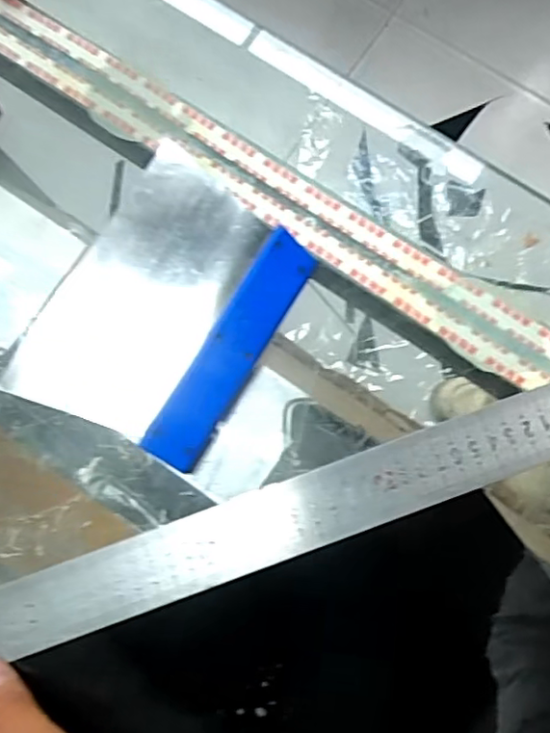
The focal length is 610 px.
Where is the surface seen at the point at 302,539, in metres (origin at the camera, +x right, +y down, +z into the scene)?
(0.015, 0.091, 0.317)

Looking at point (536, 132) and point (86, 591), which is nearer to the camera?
point (86, 591)

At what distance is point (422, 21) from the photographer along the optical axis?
54.59 inches

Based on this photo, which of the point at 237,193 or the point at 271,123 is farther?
the point at 271,123

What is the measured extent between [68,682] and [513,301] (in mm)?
1087

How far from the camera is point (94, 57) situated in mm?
384

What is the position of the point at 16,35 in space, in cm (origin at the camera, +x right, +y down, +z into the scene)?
(-16.0, -20.6, 39.0)

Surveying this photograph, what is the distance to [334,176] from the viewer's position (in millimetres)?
1311

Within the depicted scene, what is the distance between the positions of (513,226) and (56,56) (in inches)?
42.20

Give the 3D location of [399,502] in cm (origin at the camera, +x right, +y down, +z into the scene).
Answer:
(6.5, 7.1, 31.7)

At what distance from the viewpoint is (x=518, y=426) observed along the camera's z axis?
321mm

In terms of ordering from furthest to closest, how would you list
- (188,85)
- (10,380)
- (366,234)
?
1. (188,85)
2. (10,380)
3. (366,234)

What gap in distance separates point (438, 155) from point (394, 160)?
0.094 m

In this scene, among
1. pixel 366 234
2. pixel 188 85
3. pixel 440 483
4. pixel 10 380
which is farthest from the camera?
pixel 188 85

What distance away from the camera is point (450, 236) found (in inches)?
50.05

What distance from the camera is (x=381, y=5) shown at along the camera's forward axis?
1.374m

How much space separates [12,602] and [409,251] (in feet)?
0.942

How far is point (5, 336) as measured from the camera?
76.1 cm

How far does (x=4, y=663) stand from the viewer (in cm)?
31.4

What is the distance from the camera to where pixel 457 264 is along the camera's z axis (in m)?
1.251

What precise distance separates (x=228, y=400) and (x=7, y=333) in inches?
21.06

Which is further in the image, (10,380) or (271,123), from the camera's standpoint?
(271,123)

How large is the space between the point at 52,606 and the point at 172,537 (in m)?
0.072
